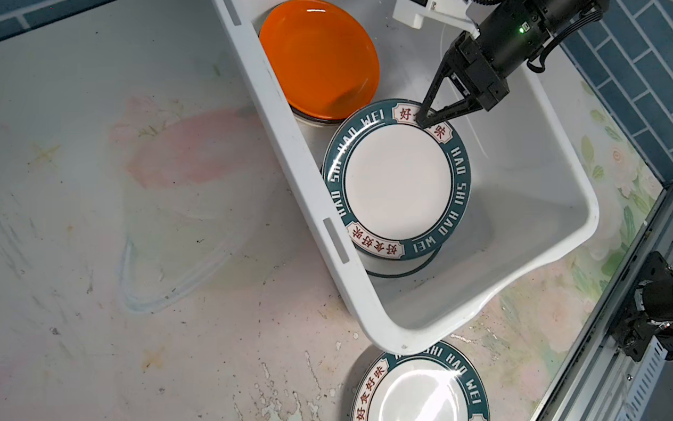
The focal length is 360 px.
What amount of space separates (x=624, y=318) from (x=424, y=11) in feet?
1.762

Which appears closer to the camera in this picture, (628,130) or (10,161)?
(10,161)

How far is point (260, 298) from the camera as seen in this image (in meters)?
0.410

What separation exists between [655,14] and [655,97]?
14.1 cm

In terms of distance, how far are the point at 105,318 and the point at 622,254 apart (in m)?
0.749

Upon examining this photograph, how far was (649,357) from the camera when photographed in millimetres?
504

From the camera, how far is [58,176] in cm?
40.8

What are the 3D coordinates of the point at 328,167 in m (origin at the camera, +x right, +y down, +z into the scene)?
(-0.006, -0.044, 0.423)

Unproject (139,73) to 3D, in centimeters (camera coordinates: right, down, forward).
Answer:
(-21.6, -14.1, 45.9)

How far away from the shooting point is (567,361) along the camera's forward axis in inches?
18.76

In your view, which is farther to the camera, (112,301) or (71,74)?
(71,74)

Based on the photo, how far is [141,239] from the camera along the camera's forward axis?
1.327 feet

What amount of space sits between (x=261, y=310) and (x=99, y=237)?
0.171 metres

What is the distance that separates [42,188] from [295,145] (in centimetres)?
26.6

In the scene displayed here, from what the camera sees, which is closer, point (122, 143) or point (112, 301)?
point (112, 301)

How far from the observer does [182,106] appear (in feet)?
1.505

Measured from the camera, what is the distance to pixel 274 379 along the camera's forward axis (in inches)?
15.23

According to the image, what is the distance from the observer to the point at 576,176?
0.385m

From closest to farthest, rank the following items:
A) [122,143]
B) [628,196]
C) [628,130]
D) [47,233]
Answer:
1. [47,233]
2. [122,143]
3. [628,196]
4. [628,130]

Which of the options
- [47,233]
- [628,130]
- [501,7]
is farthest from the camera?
[628,130]

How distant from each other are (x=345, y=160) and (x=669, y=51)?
64.6 cm

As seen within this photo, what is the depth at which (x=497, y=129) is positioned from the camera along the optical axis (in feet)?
1.540

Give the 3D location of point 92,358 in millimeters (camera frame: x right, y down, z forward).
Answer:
(-223, 130, 363)
